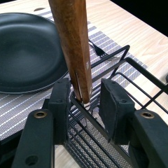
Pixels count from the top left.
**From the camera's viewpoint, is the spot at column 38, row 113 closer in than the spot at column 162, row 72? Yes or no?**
yes

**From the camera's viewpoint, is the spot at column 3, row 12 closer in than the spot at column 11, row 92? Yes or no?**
no

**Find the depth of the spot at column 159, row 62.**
around 14.8 in

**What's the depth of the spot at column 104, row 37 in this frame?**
around 15.2 in

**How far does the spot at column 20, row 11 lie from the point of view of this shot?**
around 14.8 in

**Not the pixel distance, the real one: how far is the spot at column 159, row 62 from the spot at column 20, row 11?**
around 14.5 in

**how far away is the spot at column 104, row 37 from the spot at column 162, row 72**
around 6.2 in

